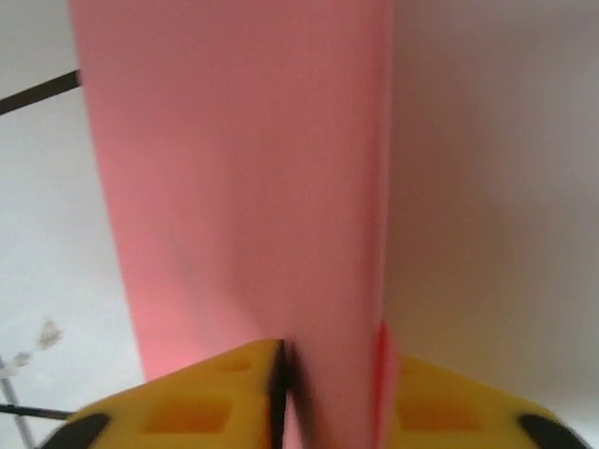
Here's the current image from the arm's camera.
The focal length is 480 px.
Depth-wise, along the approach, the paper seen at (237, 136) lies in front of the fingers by 2.4cm.
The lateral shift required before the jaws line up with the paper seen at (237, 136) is 1.6cm to the left.
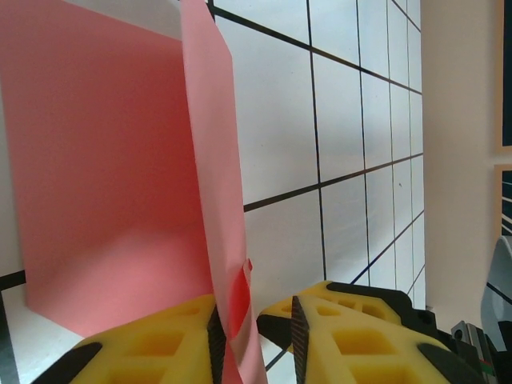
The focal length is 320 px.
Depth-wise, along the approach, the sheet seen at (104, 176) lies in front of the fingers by 3.4cm.
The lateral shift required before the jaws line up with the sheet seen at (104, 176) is 5.5cm to the left.
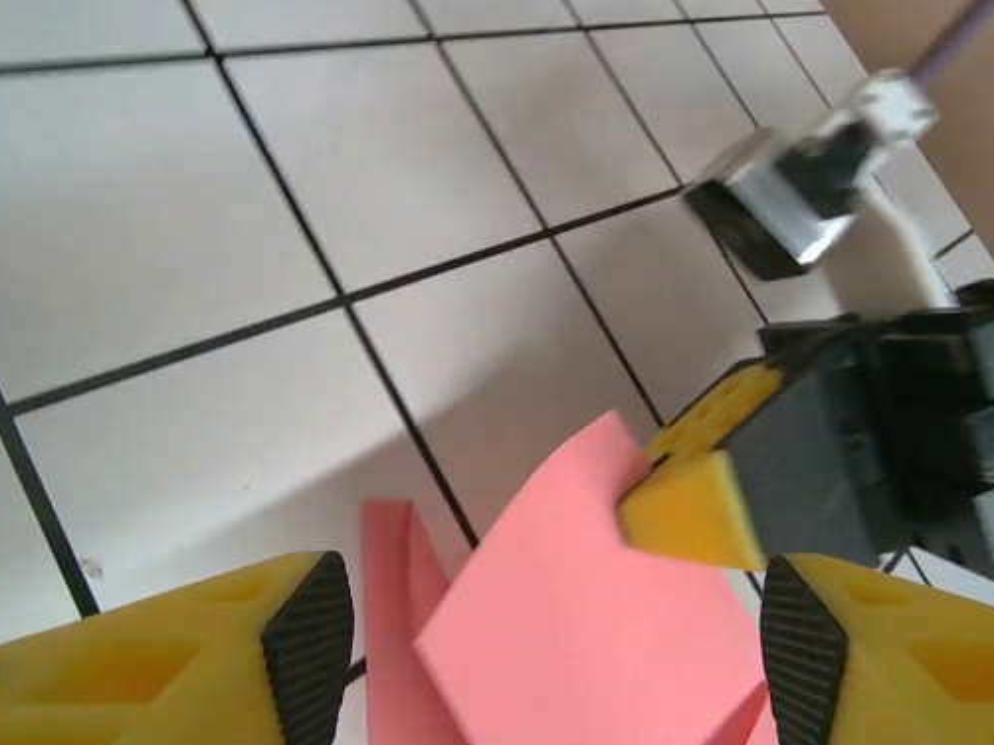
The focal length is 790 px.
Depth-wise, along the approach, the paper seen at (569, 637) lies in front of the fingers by 7.7cm.
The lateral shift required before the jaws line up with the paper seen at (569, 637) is 0.5cm to the right.
